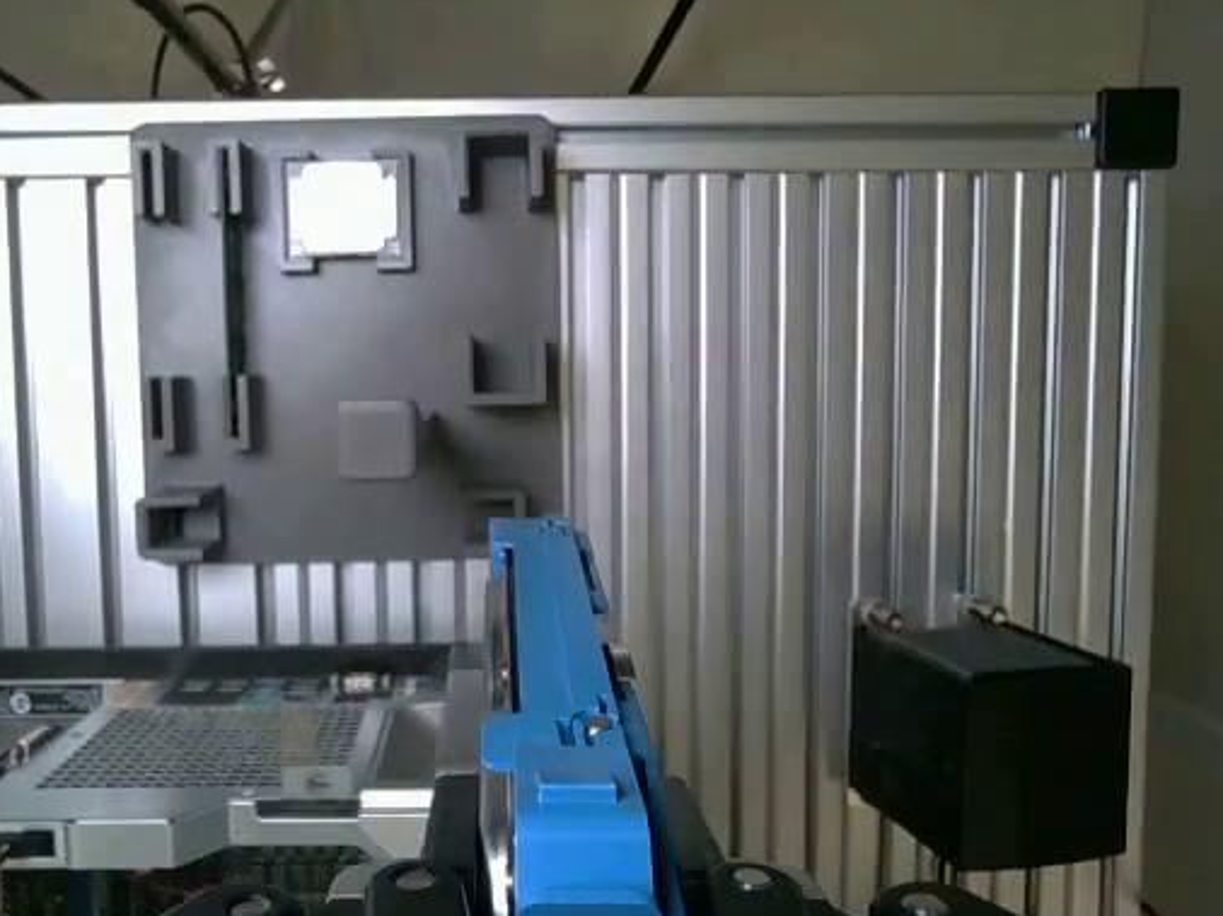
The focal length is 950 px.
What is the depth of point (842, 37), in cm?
129.6
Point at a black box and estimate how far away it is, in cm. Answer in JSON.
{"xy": [989, 731], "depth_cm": 38.9}
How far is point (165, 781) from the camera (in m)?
0.346
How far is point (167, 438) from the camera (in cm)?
44.8
